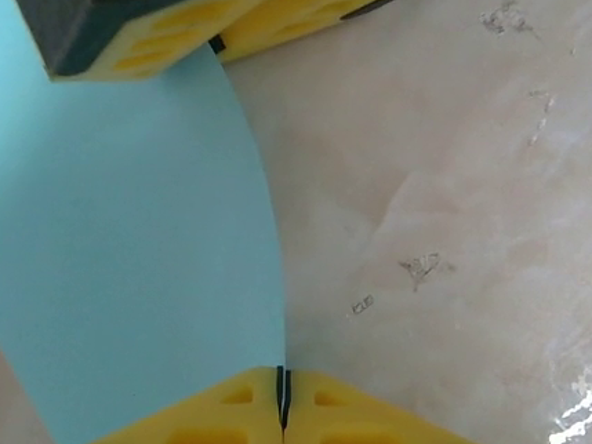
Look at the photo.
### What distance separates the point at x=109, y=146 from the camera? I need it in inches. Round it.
5in

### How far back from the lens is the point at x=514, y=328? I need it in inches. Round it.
4in

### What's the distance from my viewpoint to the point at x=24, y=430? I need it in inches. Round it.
6in

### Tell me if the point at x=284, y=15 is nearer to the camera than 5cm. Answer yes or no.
No

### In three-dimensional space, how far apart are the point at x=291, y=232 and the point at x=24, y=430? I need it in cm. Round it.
9cm

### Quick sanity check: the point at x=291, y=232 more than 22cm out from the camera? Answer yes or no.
No

